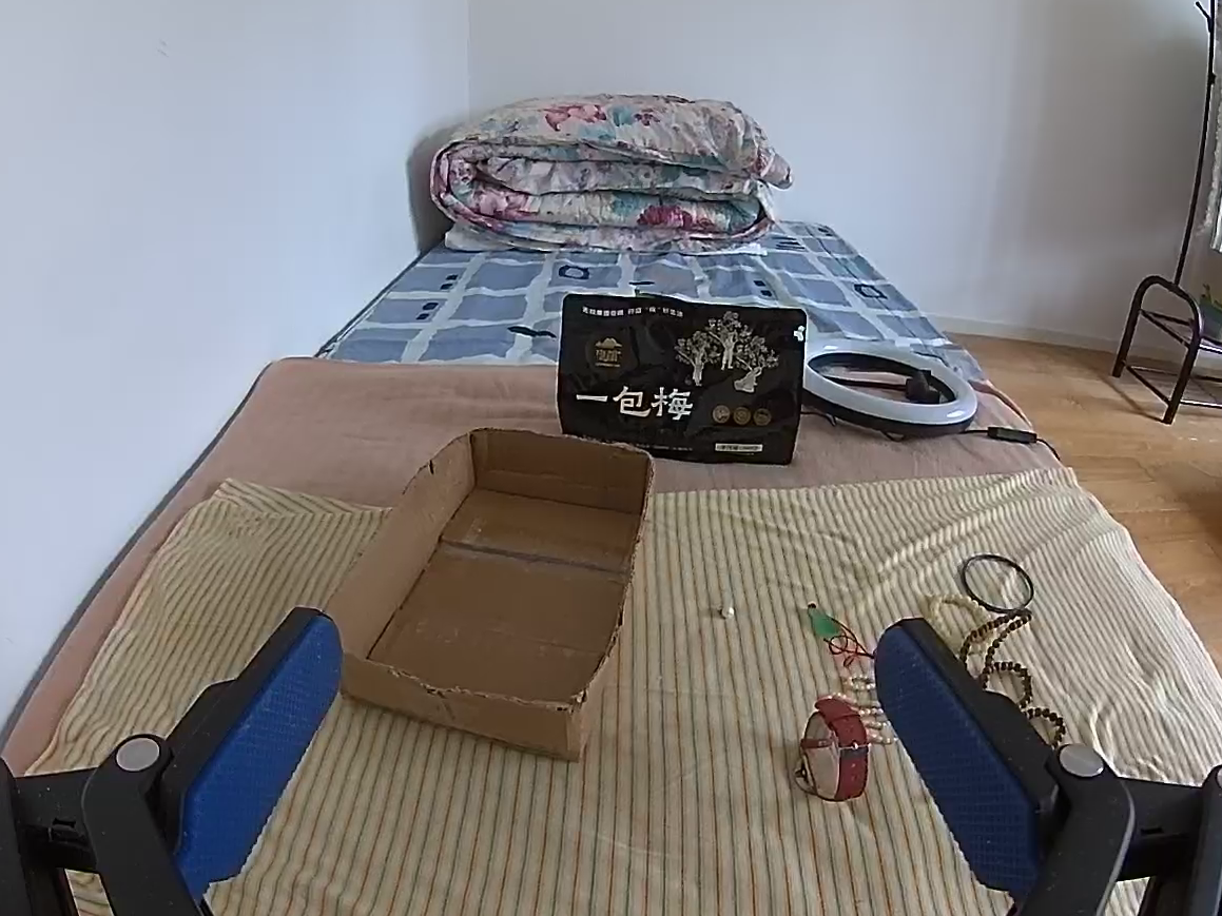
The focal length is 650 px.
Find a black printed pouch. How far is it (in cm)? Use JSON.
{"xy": [665, 375], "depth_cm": 61.9}
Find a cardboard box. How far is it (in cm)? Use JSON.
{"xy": [479, 614], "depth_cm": 44.5}
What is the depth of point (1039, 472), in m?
0.601
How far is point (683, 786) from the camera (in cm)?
33.5
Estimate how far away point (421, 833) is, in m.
0.303
